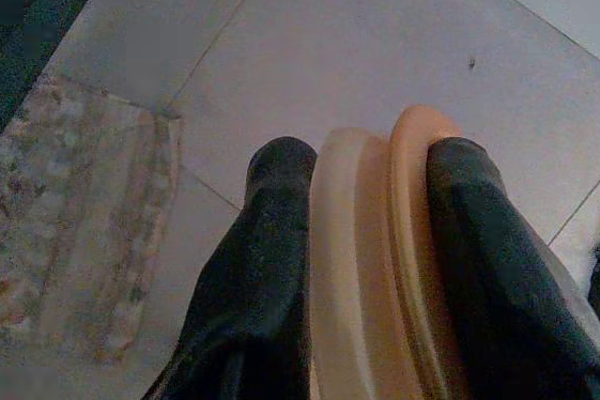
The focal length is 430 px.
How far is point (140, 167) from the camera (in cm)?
62.8
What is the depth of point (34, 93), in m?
0.620
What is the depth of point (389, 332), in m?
0.065
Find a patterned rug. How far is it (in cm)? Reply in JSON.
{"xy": [64, 220], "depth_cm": 62.6}
